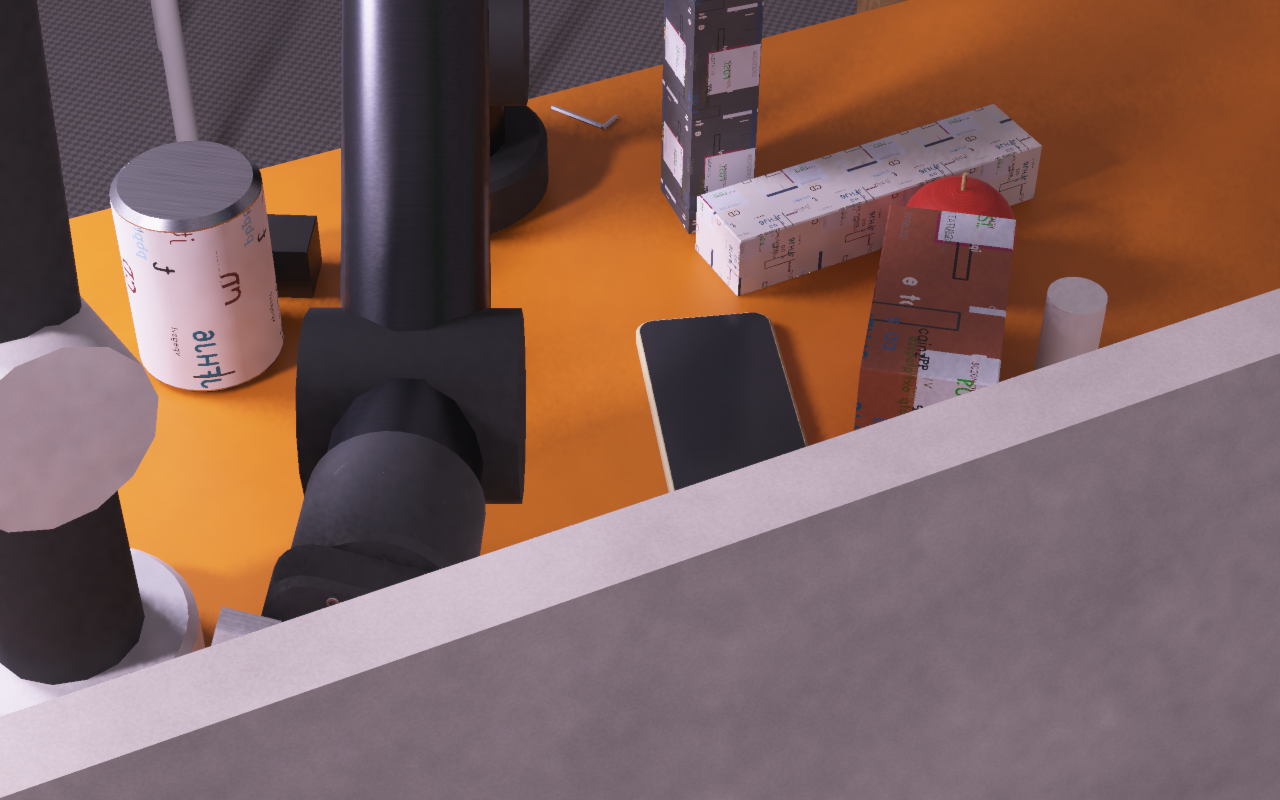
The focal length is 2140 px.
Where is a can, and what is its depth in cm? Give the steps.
Pixel: (198, 265)
Endpoints: (176, 142), (224, 389)
Size in the image = sqrt((224 - 176)^2 + (389 - 142)^2) = 252 px
Actual size: about 12.7 cm
Depth = focal length * actual size / size in the image = 2140 * 12.7 / 252 = 107.8 cm
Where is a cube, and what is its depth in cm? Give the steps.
Pixel: (295, 254)
Endpoints: (292, 215), (301, 297)
Size in the image = sqrt((301 - 292)^2 + (297 - 215)^2) = 82 px
Actual size: about 4.4 cm
Depth = focal length * actual size / size in the image = 2140 * 4.4 / 82 = 114.8 cm
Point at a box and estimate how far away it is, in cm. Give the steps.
Pixel: (934, 311)
Endpoints: (869, 317), (1003, 333)
Size in the image = sqrt((1003 - 869)^2 + (333 - 317)^2) = 135 px
Actual size: about 6.4 cm
Depth = focal length * actual size / size in the image = 2140 * 6.4 / 135 = 101.5 cm
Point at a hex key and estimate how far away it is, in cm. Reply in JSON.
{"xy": [584, 118], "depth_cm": 127.9}
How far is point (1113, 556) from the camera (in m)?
0.536
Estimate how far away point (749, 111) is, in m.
1.157
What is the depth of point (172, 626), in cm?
92.9
